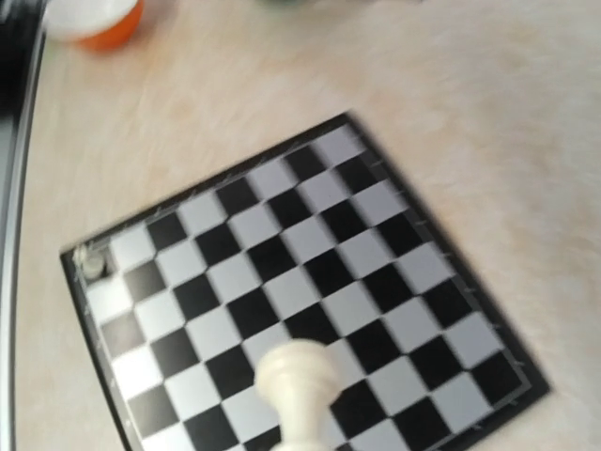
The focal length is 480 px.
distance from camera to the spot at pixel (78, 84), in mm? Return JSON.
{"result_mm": 490}
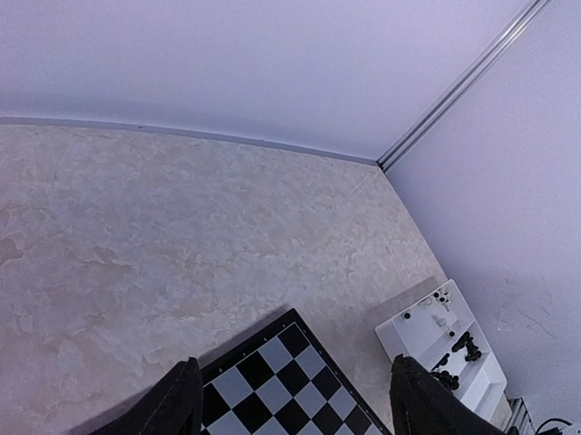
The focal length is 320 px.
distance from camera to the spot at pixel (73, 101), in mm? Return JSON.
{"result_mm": 364}
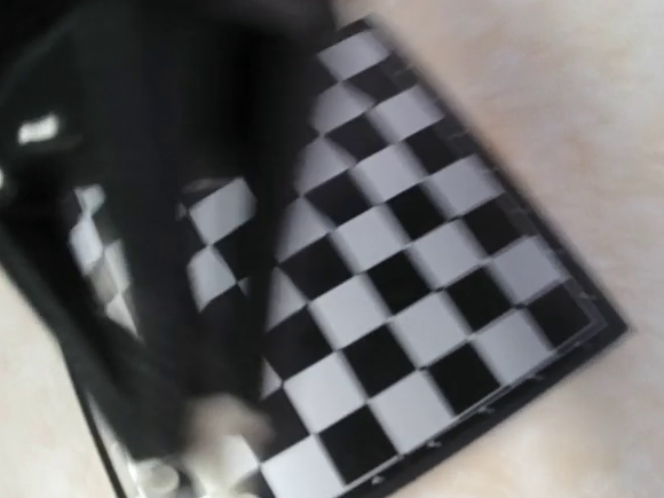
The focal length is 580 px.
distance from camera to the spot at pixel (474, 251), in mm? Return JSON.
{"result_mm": 323}
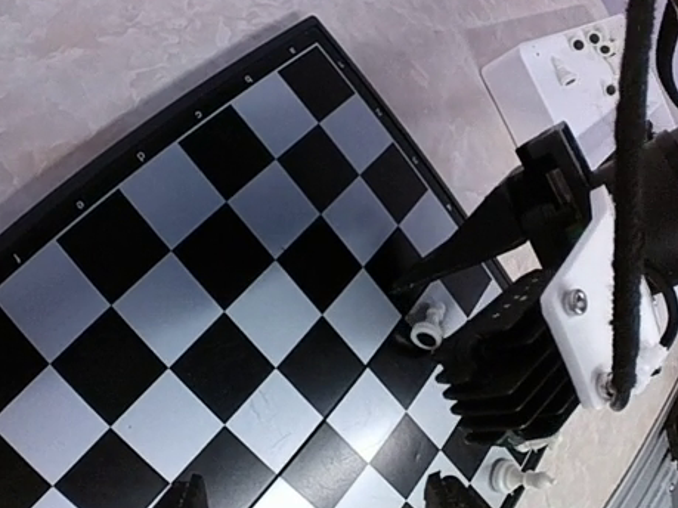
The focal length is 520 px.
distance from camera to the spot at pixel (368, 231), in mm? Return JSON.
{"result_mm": 246}
